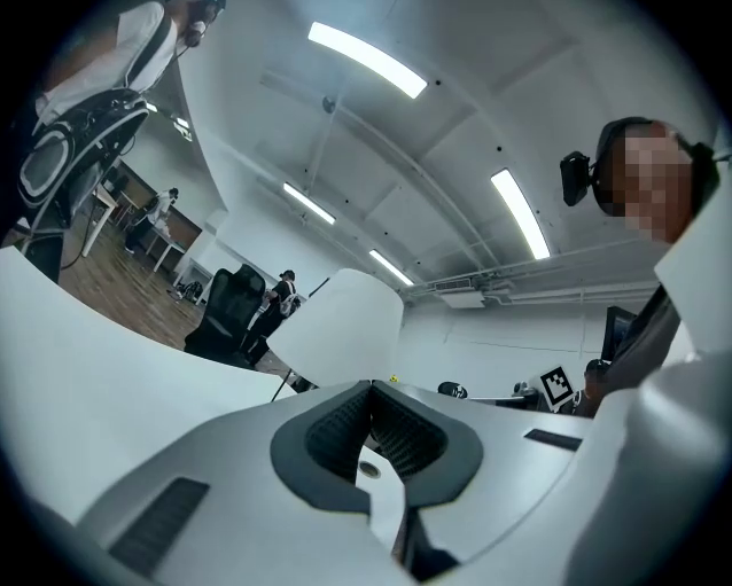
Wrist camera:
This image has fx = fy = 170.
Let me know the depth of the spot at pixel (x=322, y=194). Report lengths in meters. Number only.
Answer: 3.31
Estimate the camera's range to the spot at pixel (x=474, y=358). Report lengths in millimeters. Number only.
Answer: 2794
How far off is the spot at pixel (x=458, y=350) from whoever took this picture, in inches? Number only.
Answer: 124
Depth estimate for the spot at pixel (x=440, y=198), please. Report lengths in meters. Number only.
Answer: 2.42
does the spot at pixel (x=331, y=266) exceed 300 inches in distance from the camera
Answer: No.
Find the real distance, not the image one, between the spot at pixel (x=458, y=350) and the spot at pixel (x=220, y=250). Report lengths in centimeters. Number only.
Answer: 579
